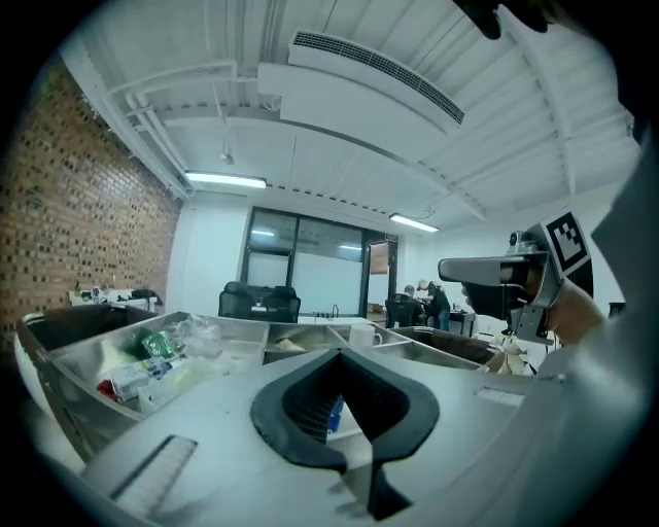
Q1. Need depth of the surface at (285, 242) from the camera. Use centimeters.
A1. About 297 centimeters

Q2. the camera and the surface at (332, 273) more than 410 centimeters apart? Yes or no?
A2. No

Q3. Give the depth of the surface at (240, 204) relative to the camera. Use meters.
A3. About 2.46 meters

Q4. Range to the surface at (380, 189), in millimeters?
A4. About 2354 millimeters

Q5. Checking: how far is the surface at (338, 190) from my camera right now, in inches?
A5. About 100 inches

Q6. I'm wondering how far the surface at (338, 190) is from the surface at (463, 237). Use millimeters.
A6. About 2871 millimeters

